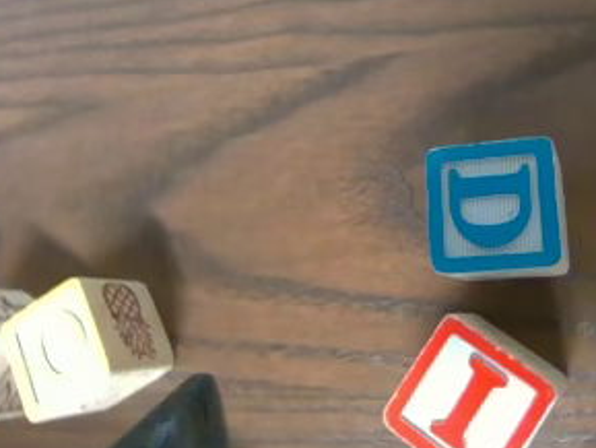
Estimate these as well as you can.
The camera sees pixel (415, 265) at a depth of 0.187 m.
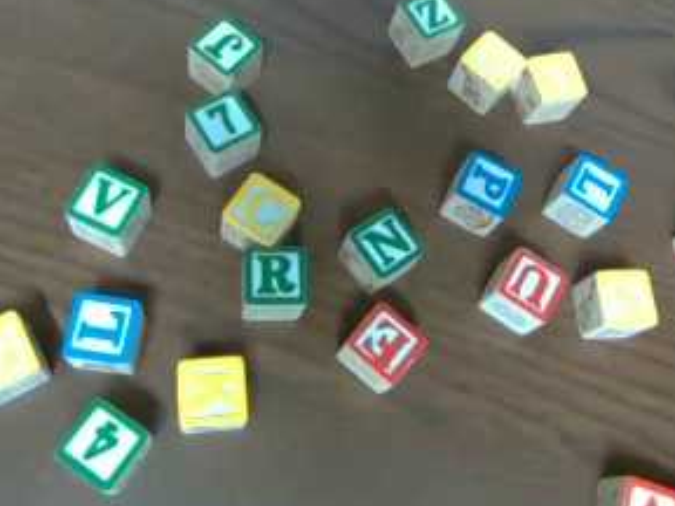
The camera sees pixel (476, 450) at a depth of 0.389 m.
